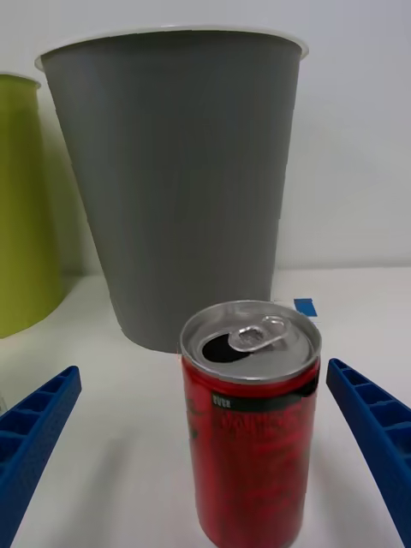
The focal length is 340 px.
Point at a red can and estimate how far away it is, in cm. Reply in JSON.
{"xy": [251, 419], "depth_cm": 11.0}
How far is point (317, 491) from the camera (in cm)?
17.6
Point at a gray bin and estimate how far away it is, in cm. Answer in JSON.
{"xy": [183, 171], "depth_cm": 21.8}
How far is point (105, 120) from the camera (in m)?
0.208
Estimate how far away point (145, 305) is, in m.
0.275
